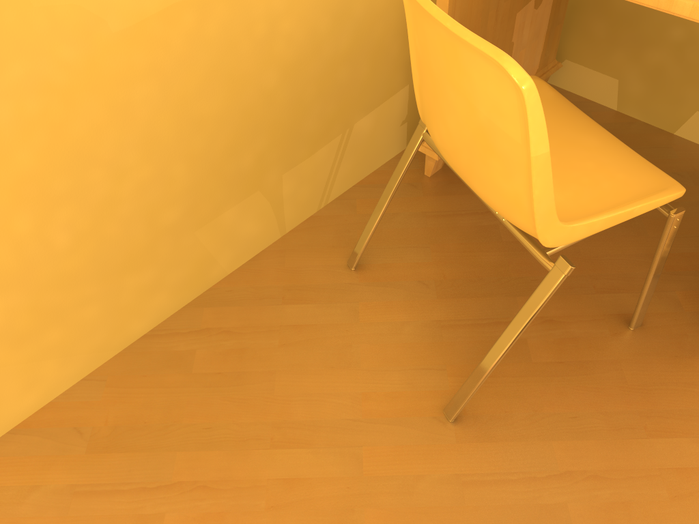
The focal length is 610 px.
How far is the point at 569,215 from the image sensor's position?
3.73 feet

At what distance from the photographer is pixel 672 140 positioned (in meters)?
1.93

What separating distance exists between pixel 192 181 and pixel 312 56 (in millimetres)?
415

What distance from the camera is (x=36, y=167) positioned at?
108 cm

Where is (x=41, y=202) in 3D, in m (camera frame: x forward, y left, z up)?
(1.13, 0.57, 0.11)

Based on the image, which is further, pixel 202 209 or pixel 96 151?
pixel 202 209

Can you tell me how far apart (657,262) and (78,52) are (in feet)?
3.86

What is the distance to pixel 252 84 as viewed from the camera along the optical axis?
4.44ft

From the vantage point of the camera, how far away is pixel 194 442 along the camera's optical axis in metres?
1.31

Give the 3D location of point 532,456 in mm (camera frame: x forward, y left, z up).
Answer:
(1260, -380, -406)

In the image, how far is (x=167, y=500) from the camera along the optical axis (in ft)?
4.04

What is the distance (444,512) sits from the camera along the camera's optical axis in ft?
3.91

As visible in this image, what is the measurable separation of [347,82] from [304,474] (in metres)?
0.97

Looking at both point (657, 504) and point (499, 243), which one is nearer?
point (657, 504)

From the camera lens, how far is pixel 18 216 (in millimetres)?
1108

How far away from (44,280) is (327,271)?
27.2 inches

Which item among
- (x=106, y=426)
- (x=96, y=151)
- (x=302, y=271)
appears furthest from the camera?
(x=302, y=271)

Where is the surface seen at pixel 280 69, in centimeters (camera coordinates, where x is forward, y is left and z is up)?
(139, 16, 44)

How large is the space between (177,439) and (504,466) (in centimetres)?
70

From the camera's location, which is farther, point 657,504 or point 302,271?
point 302,271

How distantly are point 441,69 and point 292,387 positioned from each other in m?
0.77

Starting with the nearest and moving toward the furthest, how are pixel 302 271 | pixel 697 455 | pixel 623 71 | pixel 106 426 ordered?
pixel 697 455, pixel 106 426, pixel 302 271, pixel 623 71

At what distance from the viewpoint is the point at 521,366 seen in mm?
1405
